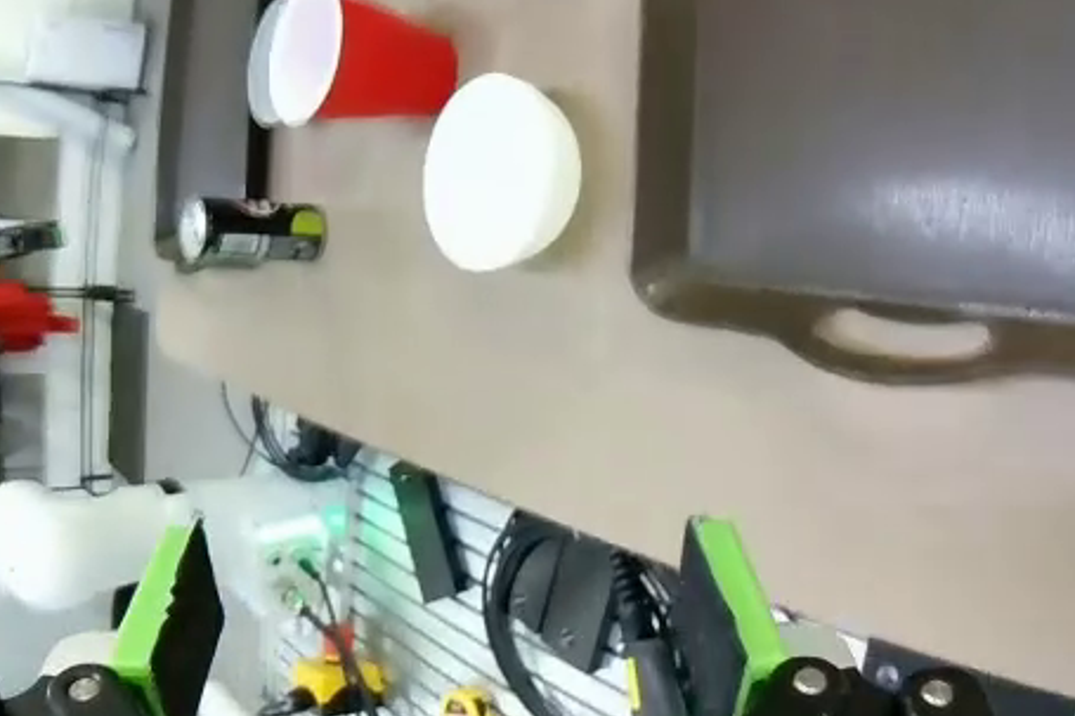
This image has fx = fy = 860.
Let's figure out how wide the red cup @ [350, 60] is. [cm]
7.7 cm.
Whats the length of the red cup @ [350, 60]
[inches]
5.0 in.
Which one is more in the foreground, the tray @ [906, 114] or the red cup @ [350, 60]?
The tray.
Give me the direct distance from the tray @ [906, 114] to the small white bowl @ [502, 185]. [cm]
22.5 cm.
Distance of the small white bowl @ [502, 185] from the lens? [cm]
47.8 cm.
